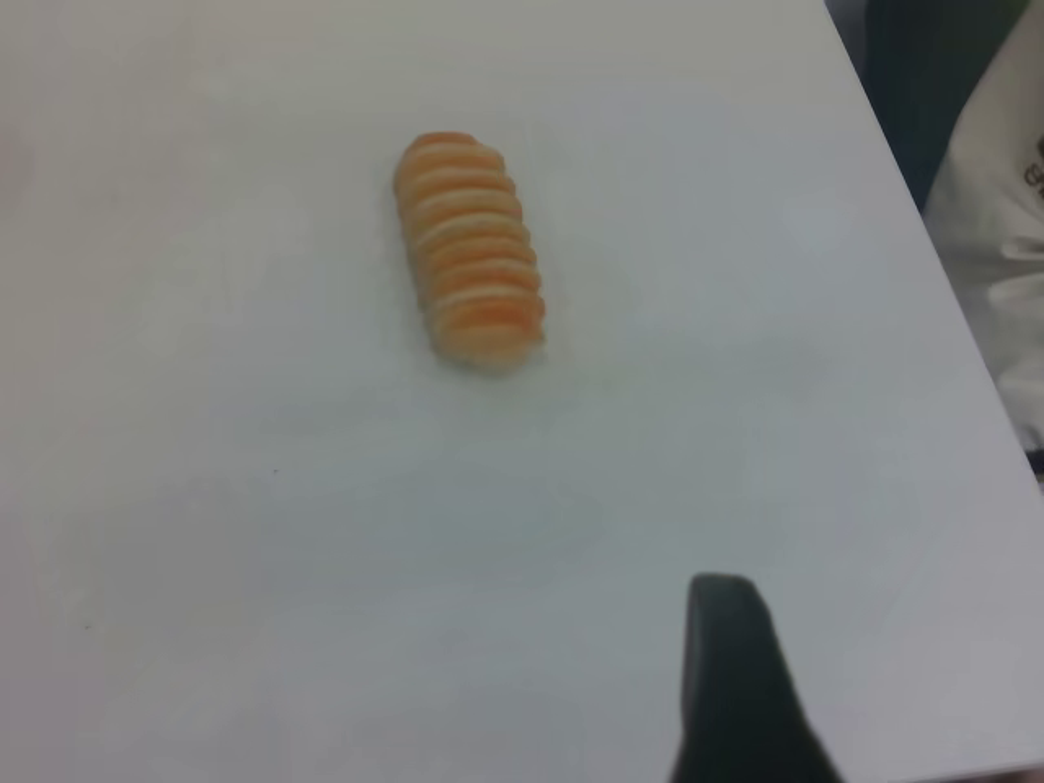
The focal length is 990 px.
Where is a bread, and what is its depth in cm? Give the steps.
Position in the image: (473, 260)
Edges: (412, 263), (530, 236)
Apparent size = sqrt((530 - 412)^2 + (263 - 236)^2) = 121 px
Physical size ≈ 6.2 cm
Depth = focal length * physical size / apparent size = 990 * 6.2 / 121 = 50.7 cm
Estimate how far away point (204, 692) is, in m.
0.420
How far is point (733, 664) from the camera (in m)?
0.102
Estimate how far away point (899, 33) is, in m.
0.719
